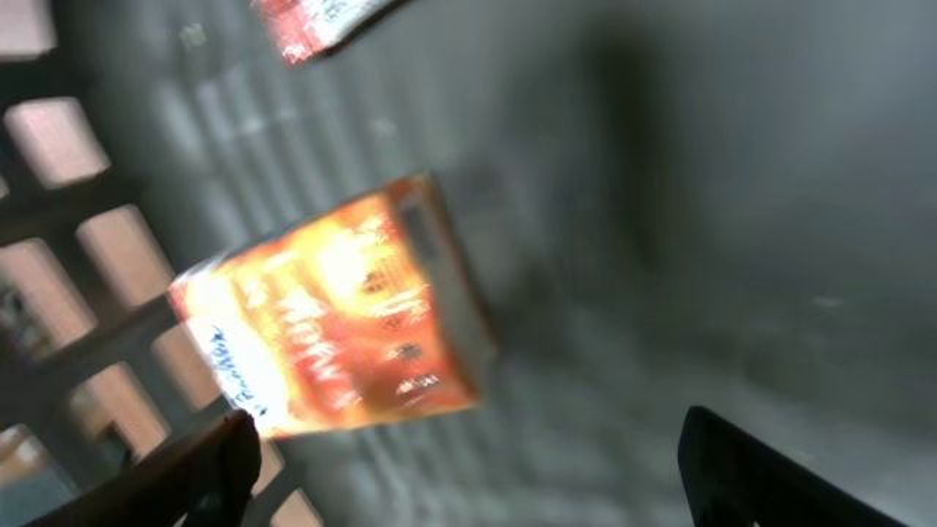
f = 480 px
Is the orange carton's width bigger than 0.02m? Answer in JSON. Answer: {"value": true}
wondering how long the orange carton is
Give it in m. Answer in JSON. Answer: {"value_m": 0.076}
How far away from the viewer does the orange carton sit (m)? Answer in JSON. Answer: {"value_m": 0.108}
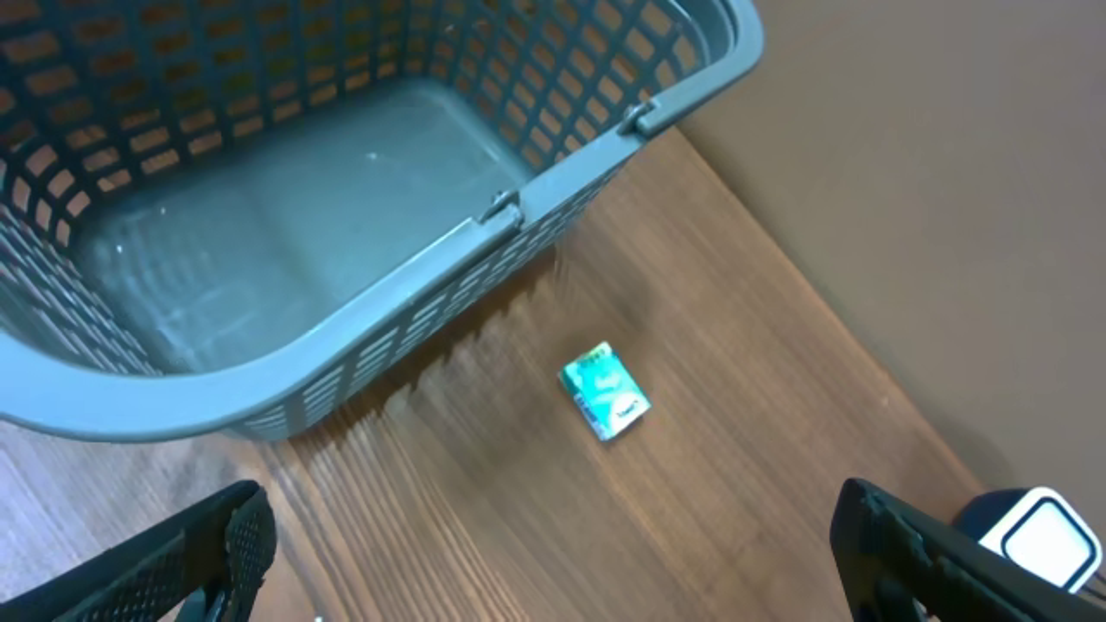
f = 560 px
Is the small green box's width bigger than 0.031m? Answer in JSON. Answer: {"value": true}
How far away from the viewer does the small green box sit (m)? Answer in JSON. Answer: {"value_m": 0.493}
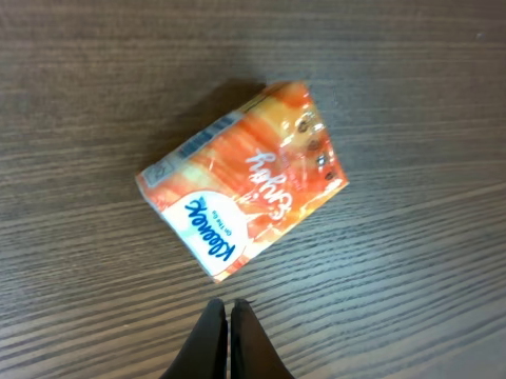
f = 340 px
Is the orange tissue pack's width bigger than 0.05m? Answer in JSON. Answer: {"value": true}
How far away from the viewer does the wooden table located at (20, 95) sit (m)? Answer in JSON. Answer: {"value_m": 0.123}
